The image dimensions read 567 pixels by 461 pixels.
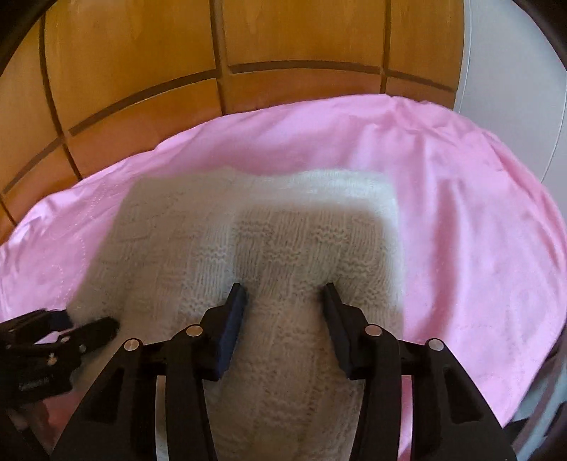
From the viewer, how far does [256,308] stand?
120 mm

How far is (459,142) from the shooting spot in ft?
1.186

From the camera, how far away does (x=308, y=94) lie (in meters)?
0.458

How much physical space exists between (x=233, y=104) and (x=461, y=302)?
0.533 meters

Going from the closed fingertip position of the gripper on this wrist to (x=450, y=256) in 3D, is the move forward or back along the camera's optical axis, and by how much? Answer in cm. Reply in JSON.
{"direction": "forward", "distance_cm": 4.5}

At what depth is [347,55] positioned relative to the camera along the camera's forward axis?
0.395 m

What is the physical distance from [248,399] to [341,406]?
48 mm

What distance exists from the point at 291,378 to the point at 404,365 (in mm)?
57

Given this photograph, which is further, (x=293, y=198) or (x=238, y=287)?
(x=293, y=198)

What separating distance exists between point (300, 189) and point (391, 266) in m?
0.088

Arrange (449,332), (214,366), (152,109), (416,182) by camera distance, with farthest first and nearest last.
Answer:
(152,109) → (416,182) → (449,332) → (214,366)

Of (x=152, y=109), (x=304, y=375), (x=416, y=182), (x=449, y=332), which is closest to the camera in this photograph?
(x=304, y=375)

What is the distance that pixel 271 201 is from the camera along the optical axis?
0.510 ft

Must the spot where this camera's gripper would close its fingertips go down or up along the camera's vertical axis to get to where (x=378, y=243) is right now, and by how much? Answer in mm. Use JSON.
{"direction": "up", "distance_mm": 33}

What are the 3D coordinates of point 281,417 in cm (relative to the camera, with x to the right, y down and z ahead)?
(-0.1, 9.0, 8.3)

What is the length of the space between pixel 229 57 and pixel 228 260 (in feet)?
1.485

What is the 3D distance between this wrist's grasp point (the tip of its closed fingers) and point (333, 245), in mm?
44

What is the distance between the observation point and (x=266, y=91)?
0.424 meters

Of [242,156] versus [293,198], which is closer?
[293,198]

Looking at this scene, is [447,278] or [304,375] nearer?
[304,375]

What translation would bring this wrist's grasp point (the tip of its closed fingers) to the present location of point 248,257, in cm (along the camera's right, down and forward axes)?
(-2.3, -2.4, 0.6)

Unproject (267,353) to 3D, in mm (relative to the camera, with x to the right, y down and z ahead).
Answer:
(-9, 61, 104)

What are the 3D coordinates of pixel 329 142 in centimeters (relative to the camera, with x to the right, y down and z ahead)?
(7.8, -16.6, 34.8)

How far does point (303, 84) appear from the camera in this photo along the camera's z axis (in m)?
0.436

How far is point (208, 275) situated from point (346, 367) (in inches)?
3.74

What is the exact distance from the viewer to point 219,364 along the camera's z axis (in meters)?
0.070

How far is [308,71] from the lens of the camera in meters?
0.413
